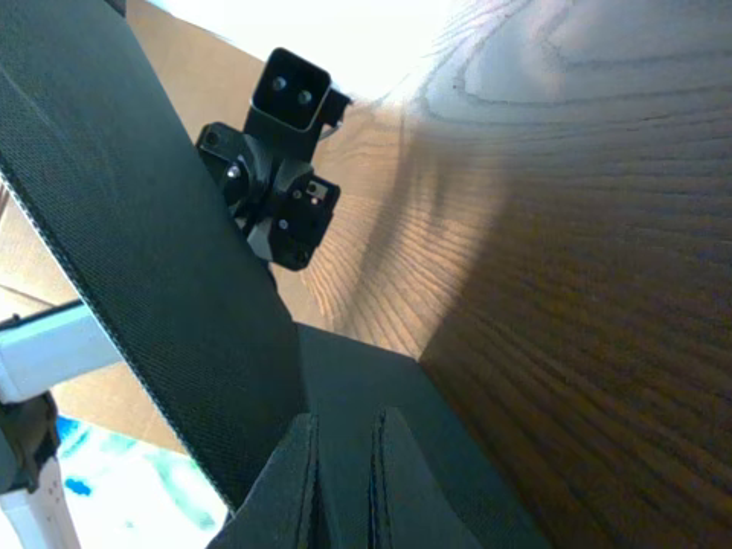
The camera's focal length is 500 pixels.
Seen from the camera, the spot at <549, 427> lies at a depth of 0.187 metres.
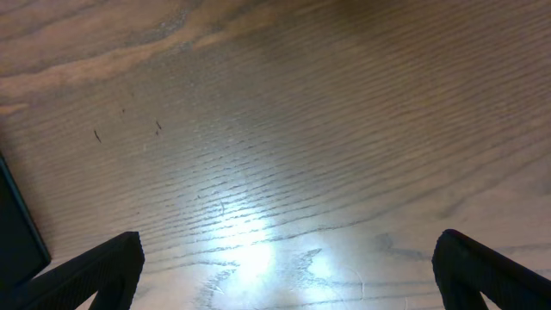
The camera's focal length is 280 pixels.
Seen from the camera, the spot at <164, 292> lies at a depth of 0.255 metres.
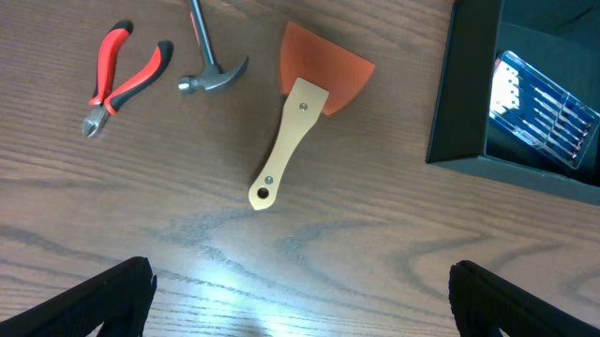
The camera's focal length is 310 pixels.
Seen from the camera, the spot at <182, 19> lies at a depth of 0.291 metres.
